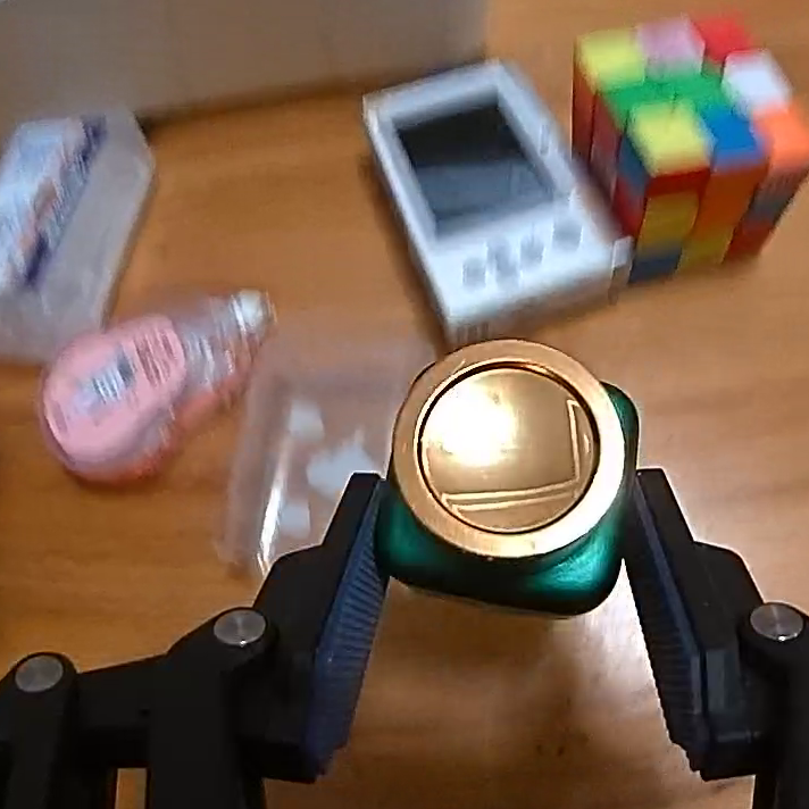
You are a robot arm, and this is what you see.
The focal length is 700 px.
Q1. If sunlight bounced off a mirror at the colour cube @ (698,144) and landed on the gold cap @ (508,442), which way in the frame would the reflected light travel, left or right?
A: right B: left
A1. B

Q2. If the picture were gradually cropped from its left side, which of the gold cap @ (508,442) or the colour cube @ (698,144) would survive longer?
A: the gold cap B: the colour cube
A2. B

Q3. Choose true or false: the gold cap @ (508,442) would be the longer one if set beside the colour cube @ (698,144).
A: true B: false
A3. B

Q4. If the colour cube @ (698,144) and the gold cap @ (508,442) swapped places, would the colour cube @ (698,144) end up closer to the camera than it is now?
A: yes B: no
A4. A

